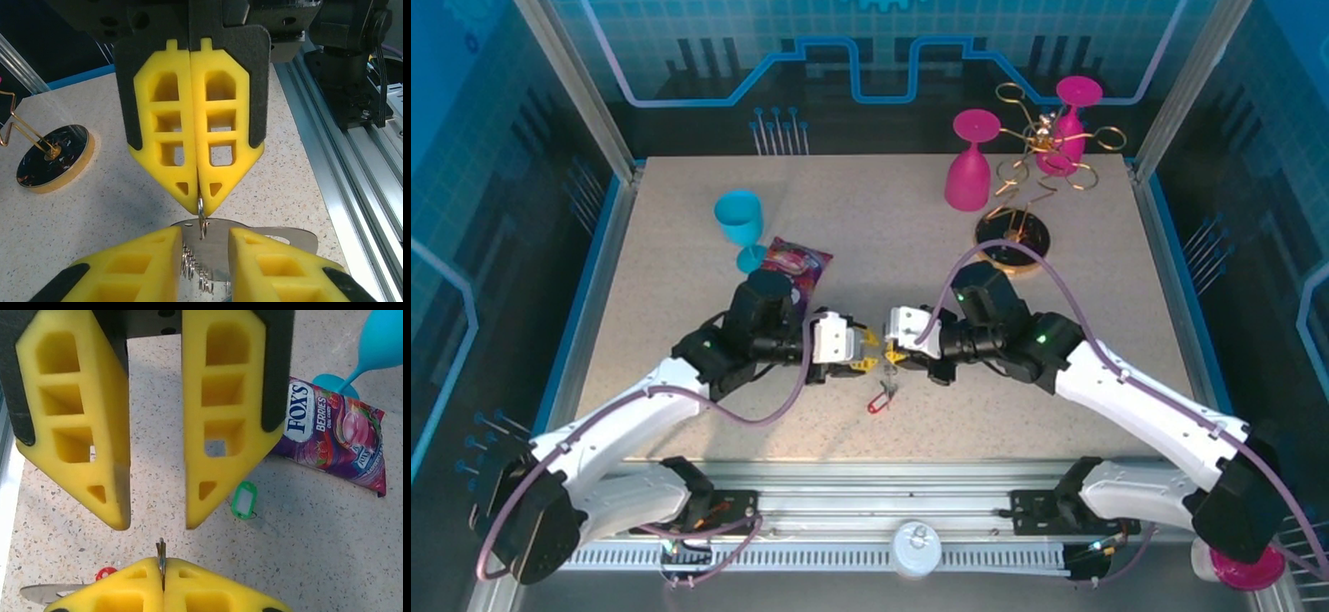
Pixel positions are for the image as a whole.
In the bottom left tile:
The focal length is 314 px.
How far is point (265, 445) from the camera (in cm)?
8.2
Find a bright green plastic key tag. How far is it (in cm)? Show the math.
Location: (244, 501)
Edges: (233, 498), (256, 501)
Span in pixels = √((256 − 233)² + (501 − 498)²) = 23 px
Actual span ≈ 2.6 cm
Depth = focal length × actual span ÷ span in pixels = 314 × 2.6 ÷ 23 = 35.5 cm
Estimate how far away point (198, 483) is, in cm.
8.5
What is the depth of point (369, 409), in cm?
40.5
